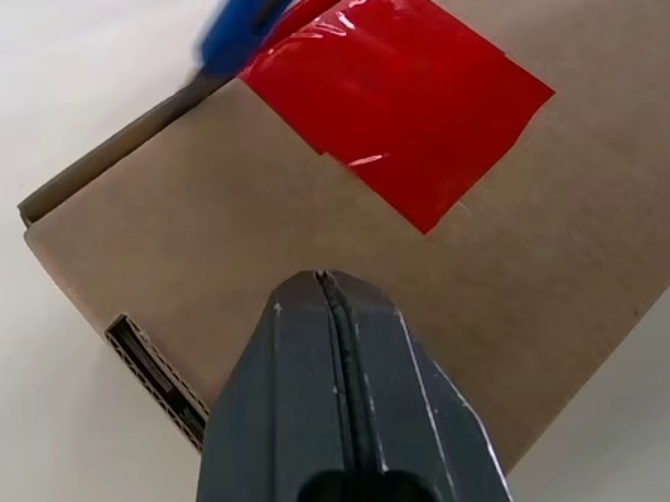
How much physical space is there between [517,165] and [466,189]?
12 mm

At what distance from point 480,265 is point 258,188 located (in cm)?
4.4

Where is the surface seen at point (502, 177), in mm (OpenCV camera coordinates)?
(33, -15, 120)

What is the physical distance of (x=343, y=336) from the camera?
72 millimetres

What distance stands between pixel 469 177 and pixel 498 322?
0.030 m

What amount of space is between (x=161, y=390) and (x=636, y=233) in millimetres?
91

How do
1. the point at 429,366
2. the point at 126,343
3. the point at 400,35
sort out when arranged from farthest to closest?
1. the point at 400,35
2. the point at 126,343
3. the point at 429,366

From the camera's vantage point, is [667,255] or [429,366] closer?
[429,366]

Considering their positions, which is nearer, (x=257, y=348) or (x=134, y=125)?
(x=257, y=348)

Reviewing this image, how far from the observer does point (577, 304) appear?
0.109 metres

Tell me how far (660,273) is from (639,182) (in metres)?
0.019

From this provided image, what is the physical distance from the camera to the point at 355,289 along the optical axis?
0.296 feet

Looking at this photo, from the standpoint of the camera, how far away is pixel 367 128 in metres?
0.124

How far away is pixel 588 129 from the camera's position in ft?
0.414

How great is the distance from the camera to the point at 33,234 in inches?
4.09

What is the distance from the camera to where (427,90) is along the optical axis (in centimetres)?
12.9

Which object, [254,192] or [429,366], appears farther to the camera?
[254,192]

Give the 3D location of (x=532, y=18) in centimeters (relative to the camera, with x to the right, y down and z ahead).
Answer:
(4.5, -5.4, 14.1)

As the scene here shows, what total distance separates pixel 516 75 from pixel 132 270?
91 mm

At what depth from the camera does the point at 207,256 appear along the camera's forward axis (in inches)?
4.16

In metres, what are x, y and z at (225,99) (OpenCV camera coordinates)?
(-0.023, -0.032, 0.124)

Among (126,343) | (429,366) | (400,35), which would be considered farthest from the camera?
(400,35)

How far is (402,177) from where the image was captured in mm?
119
